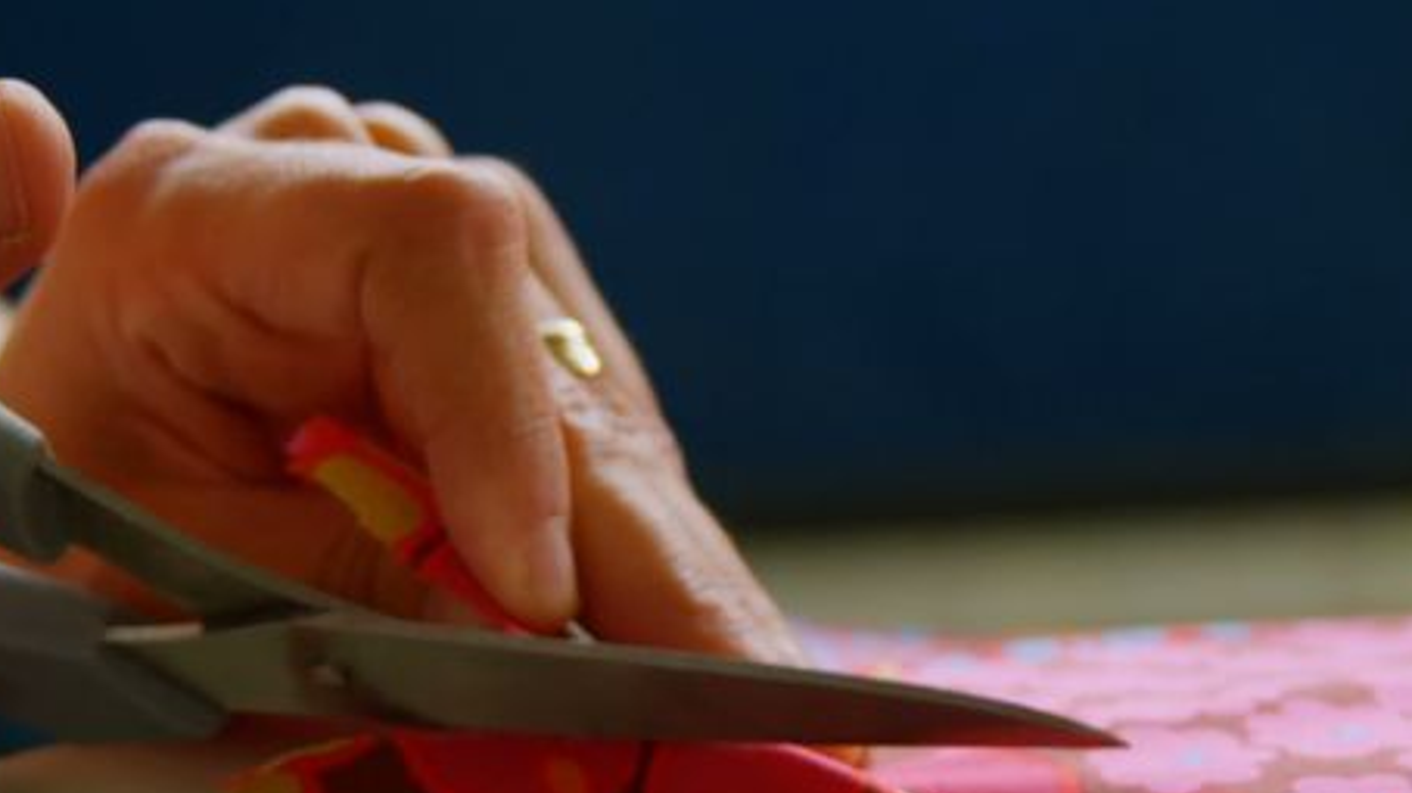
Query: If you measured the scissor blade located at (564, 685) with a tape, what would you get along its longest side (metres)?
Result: It's about 0.127 m long.
